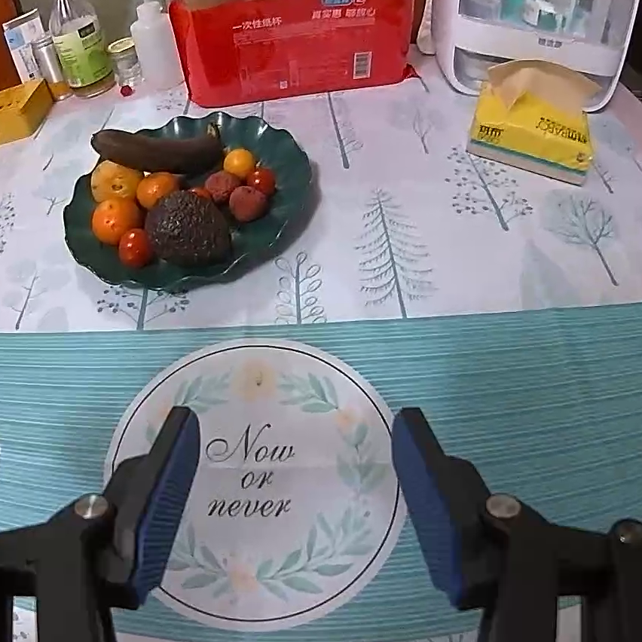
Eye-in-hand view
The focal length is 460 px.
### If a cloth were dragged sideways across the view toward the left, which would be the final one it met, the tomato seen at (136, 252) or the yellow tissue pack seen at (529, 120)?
the tomato

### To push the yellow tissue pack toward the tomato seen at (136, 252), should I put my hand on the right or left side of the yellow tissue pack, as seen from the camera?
right

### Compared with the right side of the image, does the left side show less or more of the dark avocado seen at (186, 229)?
more

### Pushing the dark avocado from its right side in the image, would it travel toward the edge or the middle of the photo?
the edge

